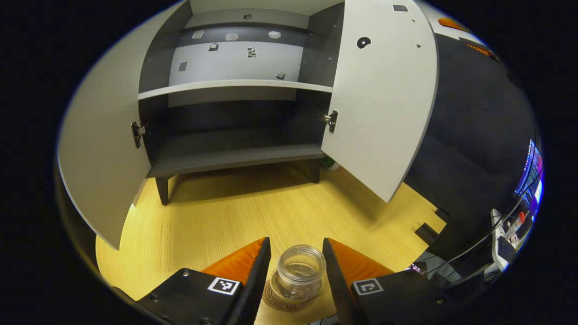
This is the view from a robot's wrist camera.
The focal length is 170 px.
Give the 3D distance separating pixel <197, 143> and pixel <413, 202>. roughly 68.7 cm
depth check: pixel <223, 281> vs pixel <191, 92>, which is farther pixel <191, 92>
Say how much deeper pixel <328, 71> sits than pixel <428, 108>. roughly 23.3 cm
